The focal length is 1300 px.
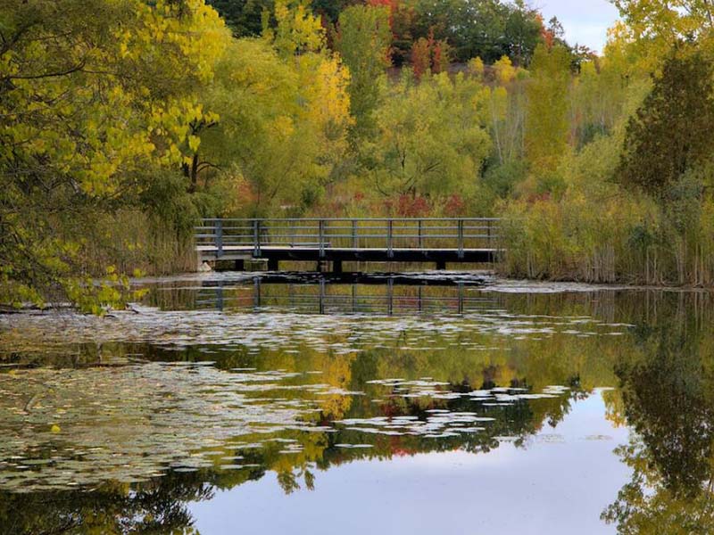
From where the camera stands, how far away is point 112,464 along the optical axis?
9281mm

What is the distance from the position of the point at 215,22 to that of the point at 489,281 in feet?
54.7

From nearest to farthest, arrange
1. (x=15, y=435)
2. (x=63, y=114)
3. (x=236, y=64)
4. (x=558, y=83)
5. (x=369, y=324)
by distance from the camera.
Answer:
(x=15, y=435)
(x=63, y=114)
(x=369, y=324)
(x=236, y=64)
(x=558, y=83)

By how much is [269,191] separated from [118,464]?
39206 millimetres

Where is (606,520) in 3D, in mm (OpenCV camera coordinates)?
(1531, 1553, 7969)

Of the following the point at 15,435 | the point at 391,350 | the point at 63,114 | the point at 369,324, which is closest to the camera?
the point at 15,435

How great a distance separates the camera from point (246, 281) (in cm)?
3316

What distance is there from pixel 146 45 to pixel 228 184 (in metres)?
31.1

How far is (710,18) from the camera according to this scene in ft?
146

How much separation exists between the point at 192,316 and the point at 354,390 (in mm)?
9081

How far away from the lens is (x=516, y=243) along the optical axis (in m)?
31.5

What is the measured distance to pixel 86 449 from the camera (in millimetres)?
9812

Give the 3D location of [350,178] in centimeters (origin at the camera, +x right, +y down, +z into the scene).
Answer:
(-30, -404, 5912)

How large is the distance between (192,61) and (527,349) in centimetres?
570

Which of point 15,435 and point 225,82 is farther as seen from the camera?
point 225,82

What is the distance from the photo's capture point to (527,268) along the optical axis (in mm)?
30750

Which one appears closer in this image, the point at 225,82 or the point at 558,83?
the point at 225,82

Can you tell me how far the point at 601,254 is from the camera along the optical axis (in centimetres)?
2897

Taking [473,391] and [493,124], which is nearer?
[473,391]

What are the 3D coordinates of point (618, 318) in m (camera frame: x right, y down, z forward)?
(4.19, 0.82, 20.75)

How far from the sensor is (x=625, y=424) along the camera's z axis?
441 inches

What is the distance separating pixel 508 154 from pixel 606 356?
54544 millimetres

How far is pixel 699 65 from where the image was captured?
97.5ft
